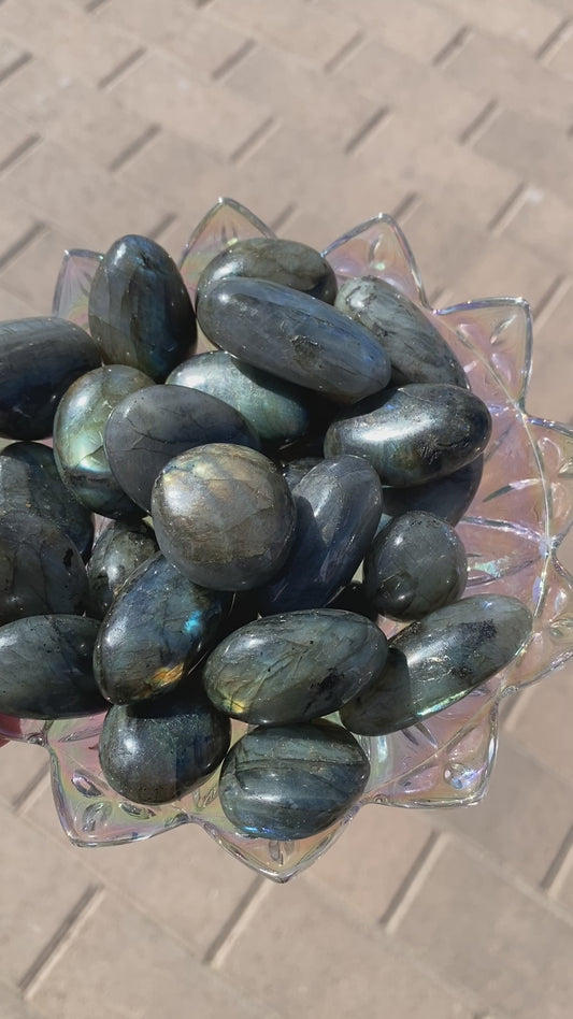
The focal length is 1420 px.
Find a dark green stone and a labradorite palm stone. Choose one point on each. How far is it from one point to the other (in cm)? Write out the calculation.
Dark green stone: at (439, 663), depth ~ 40.6 cm
Labradorite palm stone: at (295, 339), depth ~ 42.9 cm
Difference across the image ~ 10.4 cm
Depth difference = 42.9 - 40.6 = 2.3 cm
Total distance = sqrt(difference across the image**2 + depth difference**2) = sqrt(10.4**2 + 2.3**2) = 10.7 cm
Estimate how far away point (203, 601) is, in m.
0.410
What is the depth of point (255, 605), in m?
0.429
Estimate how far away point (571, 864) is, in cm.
59.3
